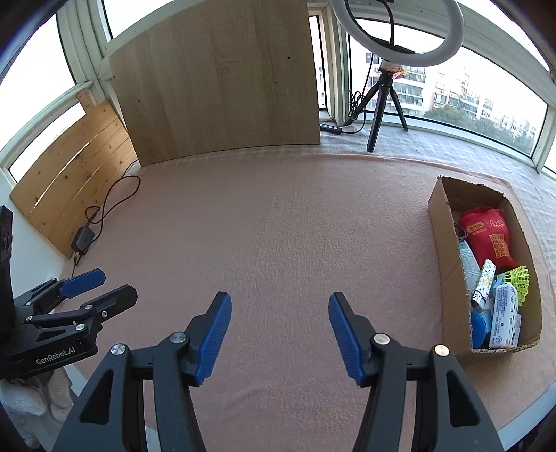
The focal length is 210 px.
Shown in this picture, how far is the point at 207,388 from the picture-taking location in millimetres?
203

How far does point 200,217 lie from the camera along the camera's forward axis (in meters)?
0.370

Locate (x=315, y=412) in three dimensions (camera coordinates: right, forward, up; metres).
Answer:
(0.039, 0.174, -0.184)

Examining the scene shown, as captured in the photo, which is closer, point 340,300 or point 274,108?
point 340,300

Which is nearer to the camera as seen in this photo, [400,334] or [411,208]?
[400,334]

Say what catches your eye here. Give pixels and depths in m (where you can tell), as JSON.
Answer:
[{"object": "wooden board", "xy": [222, 80], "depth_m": 0.368}, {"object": "black power adapter", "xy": [83, 241]}, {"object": "cardboard box", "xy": [448, 278], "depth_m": 0.206}, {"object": "yellow-green shuttlecock", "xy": [519, 276]}, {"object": "red pouch", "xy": [488, 236]}, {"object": "white tissue pack", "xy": [503, 316]}]

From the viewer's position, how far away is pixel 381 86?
1.138ft

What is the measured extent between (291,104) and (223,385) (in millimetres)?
510

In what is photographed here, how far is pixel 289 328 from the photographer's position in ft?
0.781

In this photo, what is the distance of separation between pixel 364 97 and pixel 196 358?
558mm

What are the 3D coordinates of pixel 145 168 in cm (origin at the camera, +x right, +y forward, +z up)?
(-41.9, 55.0, 22.9)

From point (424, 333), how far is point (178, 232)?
0.411 meters

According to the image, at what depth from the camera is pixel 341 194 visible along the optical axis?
34.6 centimetres

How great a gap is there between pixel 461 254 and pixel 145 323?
46.5 centimetres

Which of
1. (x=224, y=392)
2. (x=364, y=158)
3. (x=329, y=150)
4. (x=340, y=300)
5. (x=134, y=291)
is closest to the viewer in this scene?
(x=340, y=300)

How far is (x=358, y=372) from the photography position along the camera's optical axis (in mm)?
63

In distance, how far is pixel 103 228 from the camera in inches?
16.45

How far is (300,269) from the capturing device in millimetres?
280
